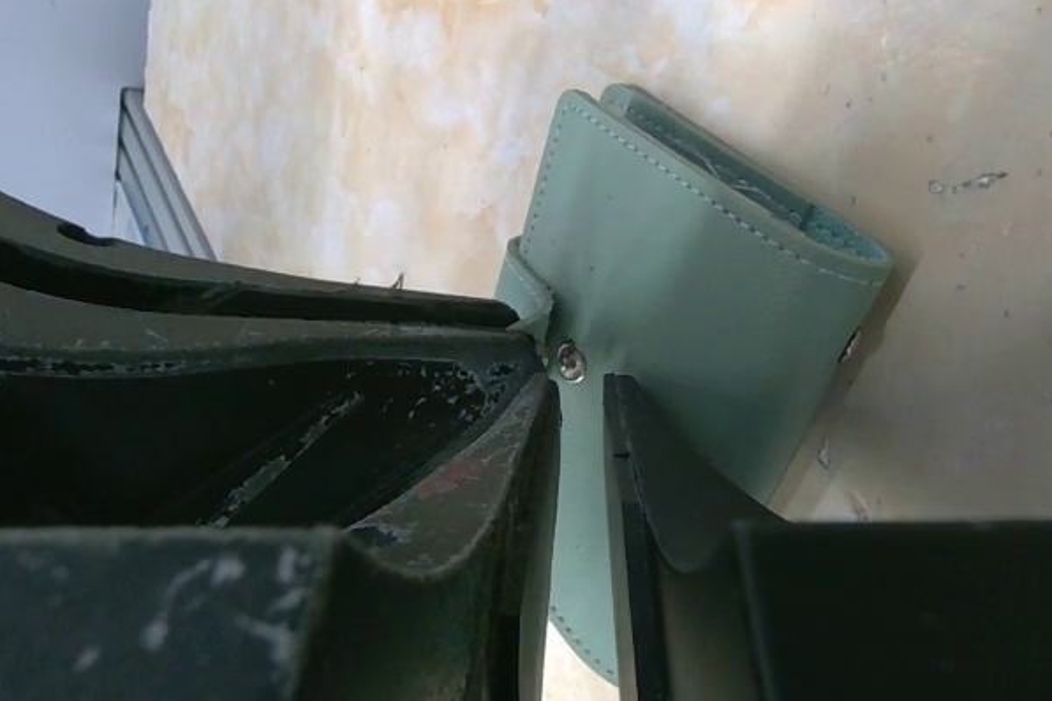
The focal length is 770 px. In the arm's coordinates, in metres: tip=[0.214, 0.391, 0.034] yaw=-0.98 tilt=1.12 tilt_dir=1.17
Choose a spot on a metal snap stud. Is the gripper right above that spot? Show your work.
Metal snap stud: pixel (570, 356)
Where the gripper would land: (663, 378)
Gap right in the picture ≈ -0.010 m
Gap up in the picture ≈ 0.004 m
Picture right, in the arm's axes = (cos(yaw), sin(yaw)) = (cos(-0.98), sin(-0.98)) = (0.557, -0.830)
Picture up, in the arm's axes = (-sin(yaw), cos(yaw)) = (0.830, 0.557)
Move = gap right * picture right + gap up * picture up = -0.010 * (0.557, -0.830) + 0.004 * (0.830, 0.557) = (-0.002, 0.011) m
Goal = tip + move = (0.214, 0.391) + (-0.002, 0.011) = (0.212, 0.402) m
Length of the move = sqrt((-0.002)^2 + 0.011^2) = 0.011 m
Lined up (within 0.02 m)? 0.011 < 0.02, so yes
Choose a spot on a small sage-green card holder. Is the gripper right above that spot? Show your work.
Small sage-green card holder: pixel (679, 268)
Where the gripper would land: (663, 378)
Gap right in the picture ≈ 0.021 m
Gap up in the picture ≈ 0.024 m
Picture right, in the arm's axes = (cos(yaw), sin(yaw)) = (cos(-0.98), sin(-0.98)) = (0.557, -0.830)
Picture up, in the arm's axes = (-sin(yaw), cos(yaw)) = (0.830, 0.557)
Move = gap right * picture right + gap up * picture up = 0.021 * (0.557, -0.830) + 0.024 * (0.830, 0.557) = (0.032, -0.004) m
Goal = tip + move = (0.214, 0.391) + (0.032, -0.004) = (0.246, 0.387) m
Length of the move = sqrt(0.032^2 + (-0.004)^2) = 0.032 m
Lined up (within 0.02 m)? 0.032 >= 0.02, so no
